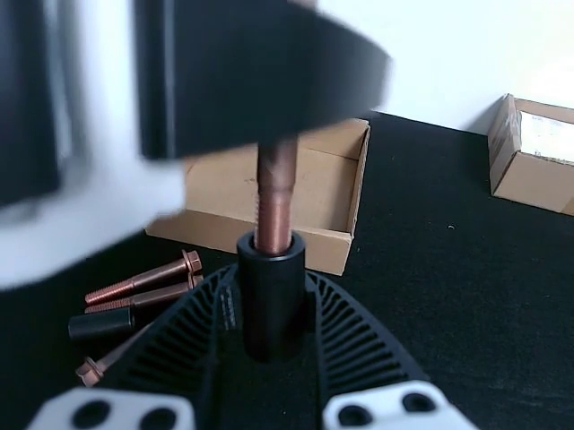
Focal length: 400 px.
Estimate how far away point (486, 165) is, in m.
0.42
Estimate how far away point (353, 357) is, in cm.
9.1
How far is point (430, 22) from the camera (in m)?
0.39
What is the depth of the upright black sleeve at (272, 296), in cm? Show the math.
True size ≈ 2.0 cm
Endpoints: (241, 299), (306, 293)
Apparent size = √((306 - 241)² + (299 - 293)²) = 65 px
Distance = focal length · true size / apparent size = 400 · 2.0 / 65 = 12.3 cm
